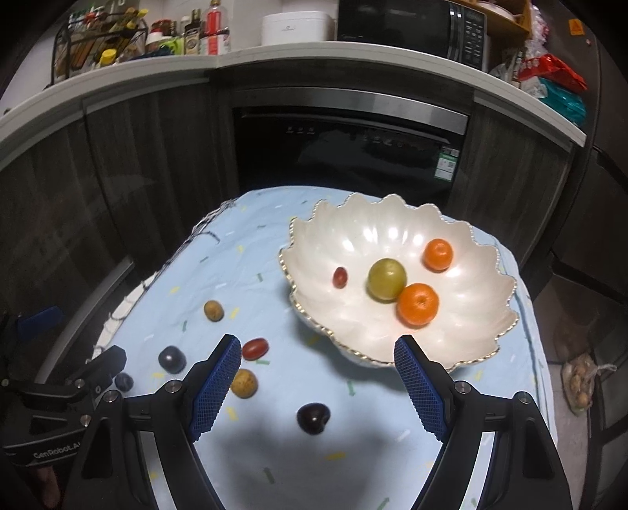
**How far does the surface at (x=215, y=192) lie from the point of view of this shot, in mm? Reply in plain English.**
638 millimeters from the camera.

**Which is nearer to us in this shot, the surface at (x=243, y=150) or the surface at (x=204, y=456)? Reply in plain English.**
The surface at (x=204, y=456) is closest.

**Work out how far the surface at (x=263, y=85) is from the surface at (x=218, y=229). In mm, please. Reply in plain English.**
I'd say 392 millimeters.

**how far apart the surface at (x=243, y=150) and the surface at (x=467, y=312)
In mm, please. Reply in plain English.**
~646 millimeters

